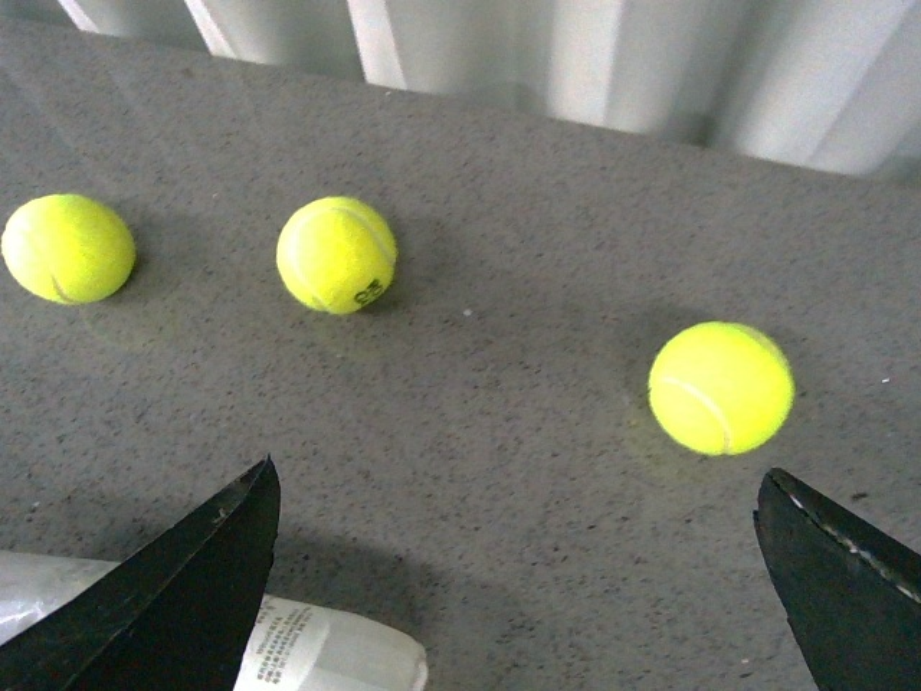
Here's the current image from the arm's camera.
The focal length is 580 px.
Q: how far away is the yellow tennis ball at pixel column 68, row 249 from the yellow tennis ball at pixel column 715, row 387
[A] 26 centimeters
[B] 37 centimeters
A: [B] 37 centimeters
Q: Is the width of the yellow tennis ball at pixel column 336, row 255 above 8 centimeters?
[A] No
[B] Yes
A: [A] No
